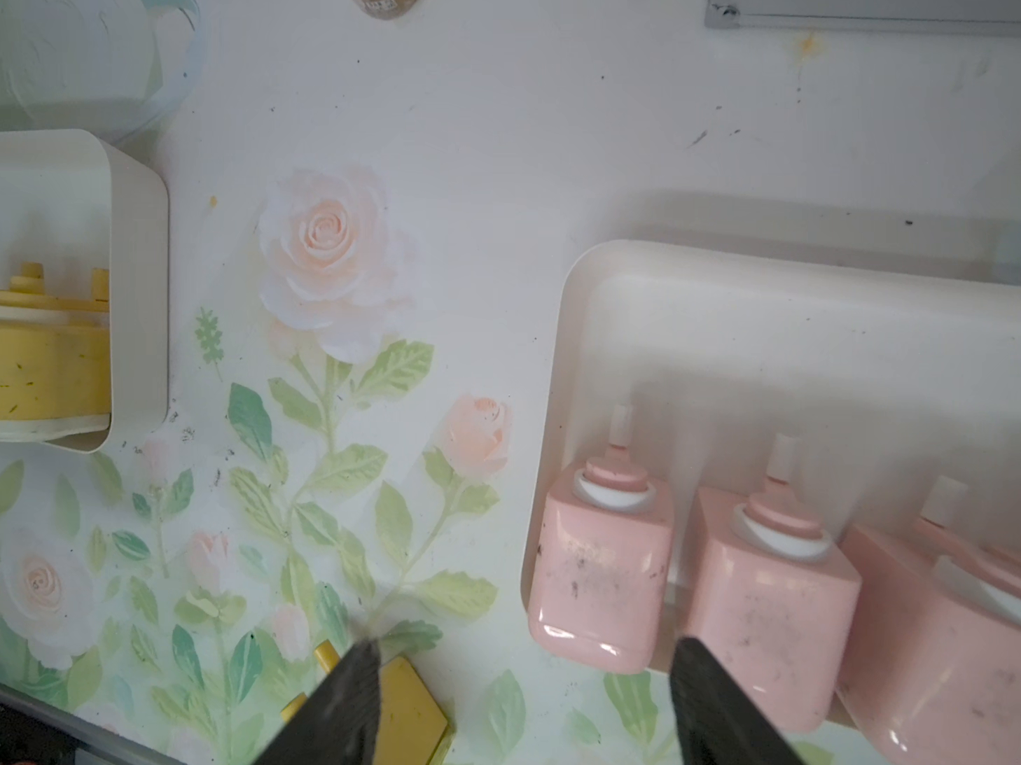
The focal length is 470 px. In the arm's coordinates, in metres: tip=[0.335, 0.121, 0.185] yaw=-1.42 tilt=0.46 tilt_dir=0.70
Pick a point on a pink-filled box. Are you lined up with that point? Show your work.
Pink-filled box: at (811, 301)
Going straight down, the gripper lands at: (588, 507)
Offset right in the image: about 0.099 m
Offset up in the image: about 0.081 m
Image right, in the arm's axes = (cos(yaw), sin(yaw)) = (cos(-1.42), sin(-1.42)) = (0.150, -0.989)
Image up, in the arm's axes = (-sin(yaw), cos(yaw)) = (0.989, 0.150)
Move = offset right * image right + offset up * image up = 0.099 * (0.150, -0.989) + 0.081 * (0.989, 0.150) = (0.095, -0.086) m
New position = tip + move = (0.335, 0.121) + (0.095, -0.086) = (0.430, 0.035) m
Distance to move = sqrt(0.095^2 + (-0.086)^2) = 0.128 m
Lined up (within 0.02 m)? 0.128 >= 0.02, so no
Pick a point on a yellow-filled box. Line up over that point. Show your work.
Yellow-filled box: at (139, 279)
Going straight down, the gripper lands at: (588, 507)
Offset right in the image: about -0.298 m
Offset up in the image: about 0.100 m
Image right, in the arm's axes = (cos(yaw), sin(yaw)) = (cos(-1.42), sin(-1.42)) = (0.150, -0.989)
Image up, in the arm's axes = (-sin(yaw), cos(yaw)) = (0.989, 0.150)
Move = offset right * image right + offset up * image up = -0.298 * (0.150, -0.989) + 0.100 * (0.989, 0.150) = (0.054, 0.310) m
New position = tip + move = (0.335, 0.121) + (0.054, 0.310) = (0.389, 0.431) m
Distance to move = sqrt(0.054^2 + 0.310^2) = 0.315 m
Lined up before the move (within 0.02 m)? 0.315 >= 0.02, so no
